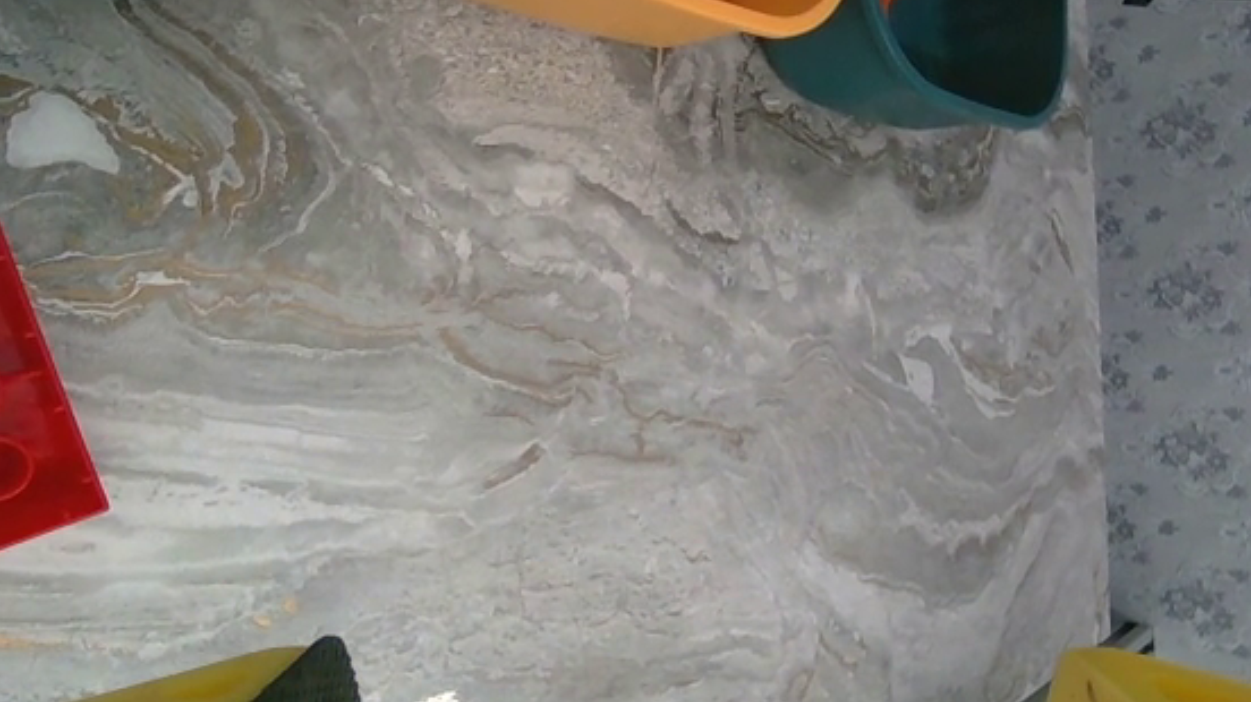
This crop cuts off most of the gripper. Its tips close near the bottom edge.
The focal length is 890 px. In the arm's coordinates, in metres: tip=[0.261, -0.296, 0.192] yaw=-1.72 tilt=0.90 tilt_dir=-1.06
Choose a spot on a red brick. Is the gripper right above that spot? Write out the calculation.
Red brick: at (1, 386)
Spot straight below the gripper: (192, 536)
Gap right in the image: about -0.042 m
Gap up in the image: about 0.035 m
Image right, in the arm's axes = (cos(yaw), sin(yaw)) = (cos(-1.72), sin(-1.72)) = (-0.149, -0.989)
Image up, in the arm's axes = (-sin(yaw), cos(yaw)) = (0.989, -0.149)
Move = gap right * image right + gap up * image up = -0.042 * (-0.149, -0.989) + 0.035 * (0.989, -0.149) = (0.041, 0.036) m
New position = tip + move = (0.261, -0.296) + (0.041, 0.036) = (0.302, -0.260) m
Distance to move = sqrt(0.041^2 + 0.036^2) = 0.055 m
Lined up (within 0.02 m)? 0.055 >= 0.02, so no
